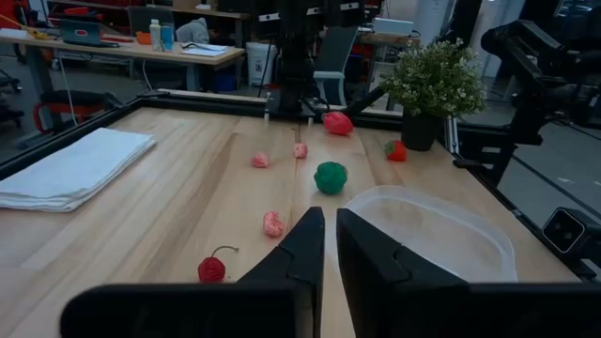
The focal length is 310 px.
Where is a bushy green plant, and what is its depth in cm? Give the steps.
Position in the image: (435, 84)
Edges: (429, 45), (436, 114)
Span in the image = √((436 - 429)² + (114 - 45)²) = 69 px
Actual span ≈ 13.4 cm
Depth = focal length × actual span / span in the image = 310 × 13.4 / 69 = 60.2 cm
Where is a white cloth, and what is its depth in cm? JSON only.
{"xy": [59, 182], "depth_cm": 40.2}
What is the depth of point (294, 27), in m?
0.51
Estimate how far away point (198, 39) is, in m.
2.50
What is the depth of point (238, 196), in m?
0.44
